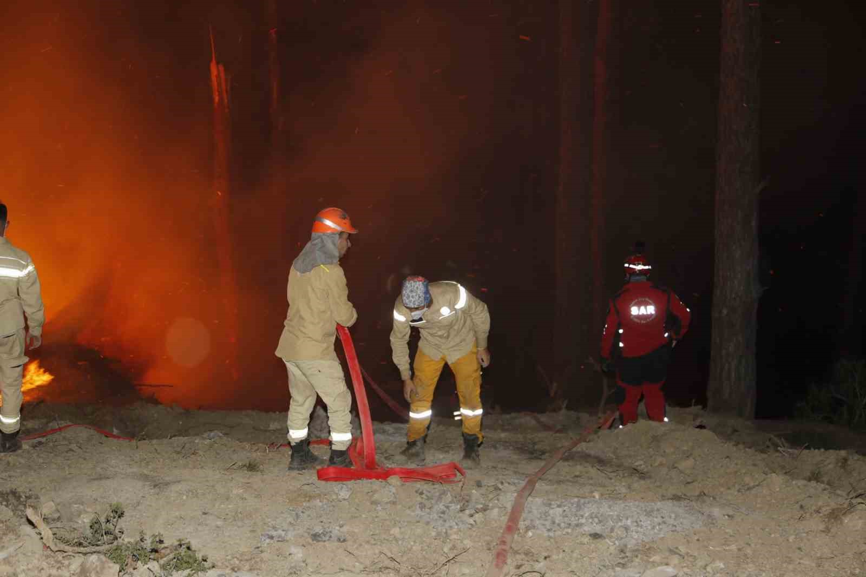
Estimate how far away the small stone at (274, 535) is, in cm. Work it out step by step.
Edges: (259, 536), (288, 535)
Physical size ≈ 17.1 cm
Size in the image = √((288 - 259)² + (536 - 535)²) = 29 px
Focal length ≈ 710 px
Distance = focal length × physical size / size in the image = 710 × 17.1 / 29 = 418.7 cm
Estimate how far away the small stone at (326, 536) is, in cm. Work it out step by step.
Edges: (310, 535), (345, 535)
Physical size ≈ 21.6 cm
Size in the image = 345 - 310 = 35 px
Distance = focal length × physical size / size in the image = 710 × 21.6 / 35 = 438.2 cm
